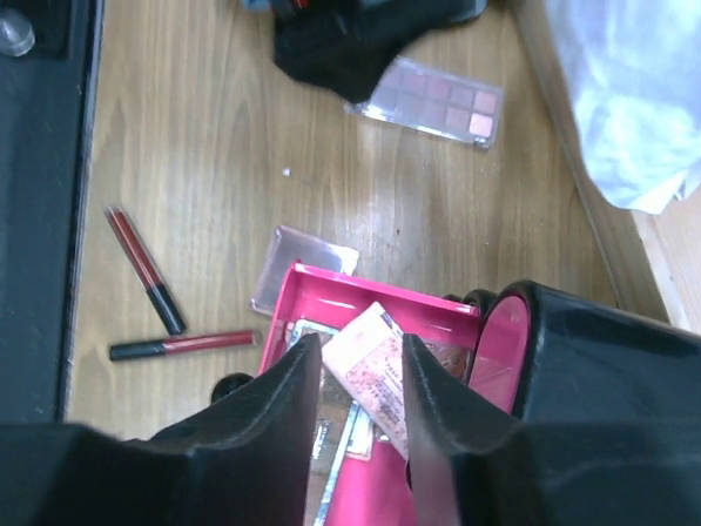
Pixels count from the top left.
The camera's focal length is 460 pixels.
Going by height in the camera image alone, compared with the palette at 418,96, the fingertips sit lower.
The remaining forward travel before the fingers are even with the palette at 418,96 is 28.6 centimeters.
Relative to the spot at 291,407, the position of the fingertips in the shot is higher.
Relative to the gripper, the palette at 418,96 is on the right.
